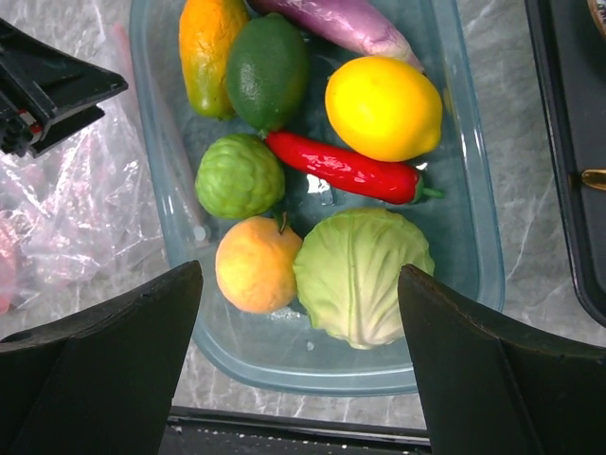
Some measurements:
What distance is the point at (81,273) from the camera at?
506 millimetres
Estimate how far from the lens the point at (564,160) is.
231 millimetres
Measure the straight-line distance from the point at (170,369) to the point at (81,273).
472 millimetres
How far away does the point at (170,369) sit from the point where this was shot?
118 millimetres
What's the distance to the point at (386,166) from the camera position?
270 millimetres
